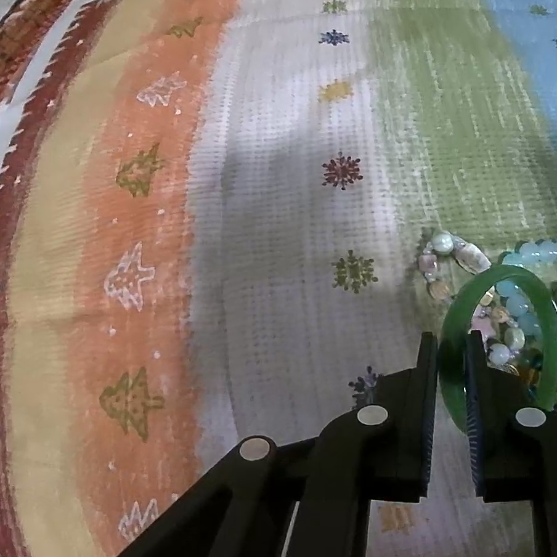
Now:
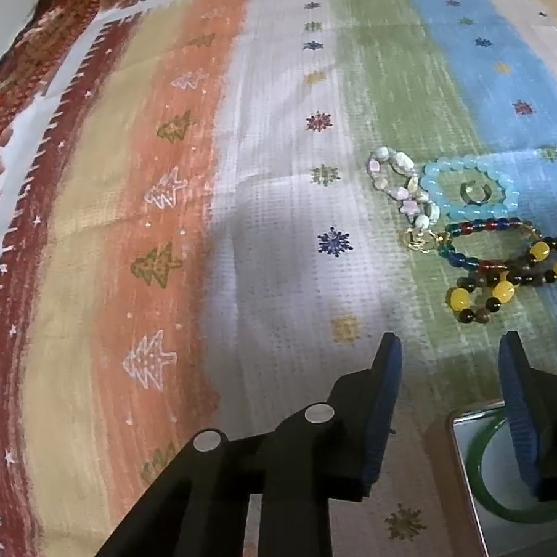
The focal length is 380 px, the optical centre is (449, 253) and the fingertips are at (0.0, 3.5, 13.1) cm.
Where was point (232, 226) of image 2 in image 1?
[224, 353]
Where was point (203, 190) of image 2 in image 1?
[176, 287]
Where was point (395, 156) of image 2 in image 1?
[460, 247]
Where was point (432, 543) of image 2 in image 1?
out of view
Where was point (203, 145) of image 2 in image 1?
[174, 206]
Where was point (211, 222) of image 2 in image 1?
[193, 342]
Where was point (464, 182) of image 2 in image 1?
[555, 281]
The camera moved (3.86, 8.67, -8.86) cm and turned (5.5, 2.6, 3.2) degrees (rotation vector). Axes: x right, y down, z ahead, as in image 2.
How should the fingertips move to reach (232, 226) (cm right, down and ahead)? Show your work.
In image 1: (224, 353)
Lens distortion: too large to triangulate
Depth by eye ≈ 22.8 cm
Right of the camera ≈ -14.8 cm
Down from the camera ≈ -1.8 cm
From the fingertips = (right, down, depth) - fingertips = (-14.8, -1.8, 22.8) - (0.0, 3.5, 13.1) = (-14.8, -5.3, 9.7) cm
Between the fingers? no
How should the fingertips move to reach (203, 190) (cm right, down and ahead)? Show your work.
In image 1: (176, 287)
Lens distortion: too large to triangulate
Depth by eye ≈ 23.5 cm
Right of the camera ≈ -18.3 cm
Down from the camera ≈ -4.7 cm
From the fingertips = (right, down, depth) - fingertips = (-18.3, -4.7, 23.5) - (0.0, 3.5, 13.1) = (-18.3, -8.2, 10.4) cm
Between the fingers? no
